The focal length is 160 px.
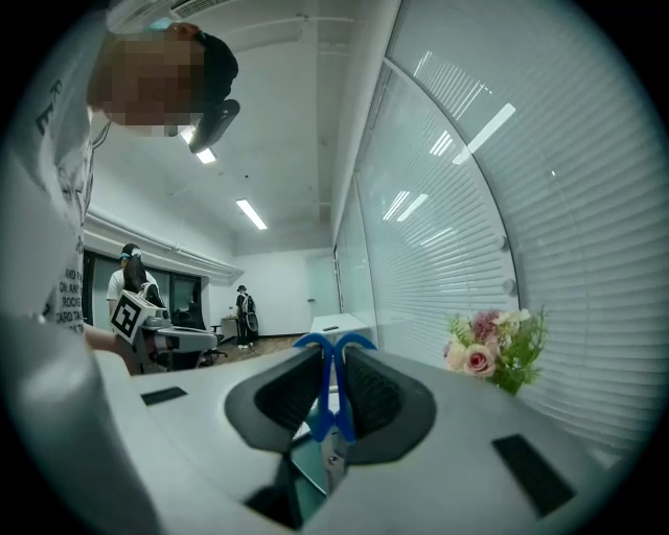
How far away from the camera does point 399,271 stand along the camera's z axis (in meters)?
0.87

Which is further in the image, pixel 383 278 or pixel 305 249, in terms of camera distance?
pixel 305 249

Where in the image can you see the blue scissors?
[331, 401]

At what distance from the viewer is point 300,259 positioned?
15.573ft

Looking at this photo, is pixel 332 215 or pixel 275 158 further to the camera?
pixel 332 215

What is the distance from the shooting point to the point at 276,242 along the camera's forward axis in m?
4.80

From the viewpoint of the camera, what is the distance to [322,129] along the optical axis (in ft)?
6.61

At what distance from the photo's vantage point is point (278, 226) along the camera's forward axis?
4.90 meters

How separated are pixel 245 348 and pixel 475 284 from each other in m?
4.42

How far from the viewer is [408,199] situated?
2.295 ft

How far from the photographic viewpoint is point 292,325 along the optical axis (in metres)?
4.40

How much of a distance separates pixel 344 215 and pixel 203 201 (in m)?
3.39

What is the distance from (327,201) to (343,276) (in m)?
2.25

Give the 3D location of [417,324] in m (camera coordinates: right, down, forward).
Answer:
(0.411, 0.283, 0.709)

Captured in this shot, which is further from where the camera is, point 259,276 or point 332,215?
point 259,276

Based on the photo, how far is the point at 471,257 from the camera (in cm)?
38.6

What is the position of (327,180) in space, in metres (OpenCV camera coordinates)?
(-0.174, -1.992, 3.275)

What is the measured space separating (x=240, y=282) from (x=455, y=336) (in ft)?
17.50
